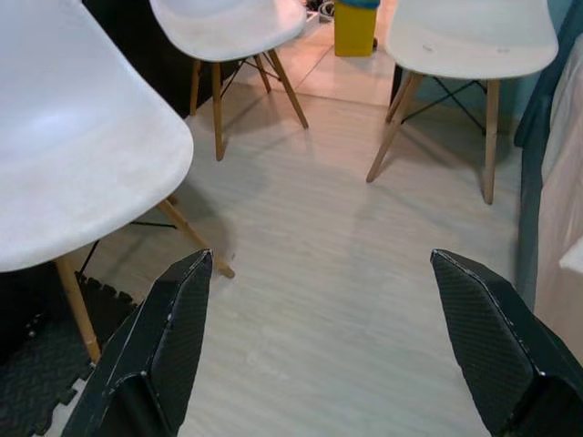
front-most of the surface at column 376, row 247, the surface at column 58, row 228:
the surface at column 58, row 228
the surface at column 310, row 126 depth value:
138.4 centimeters
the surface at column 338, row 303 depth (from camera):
90.4 centimeters
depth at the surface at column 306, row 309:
90.5 centimeters
